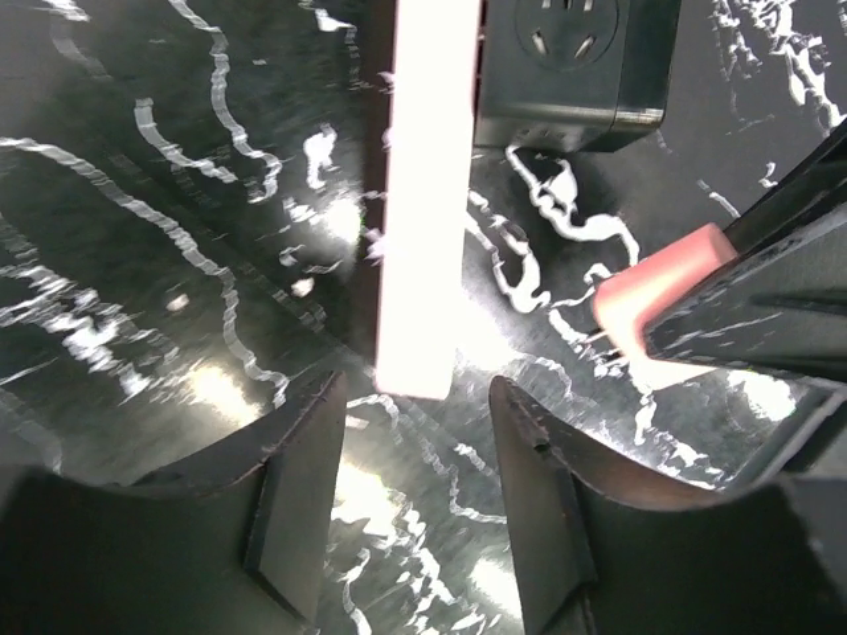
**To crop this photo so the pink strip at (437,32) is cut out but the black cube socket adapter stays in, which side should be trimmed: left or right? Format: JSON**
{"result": "left"}

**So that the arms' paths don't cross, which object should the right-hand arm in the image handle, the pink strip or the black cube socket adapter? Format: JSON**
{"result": "the black cube socket adapter"}

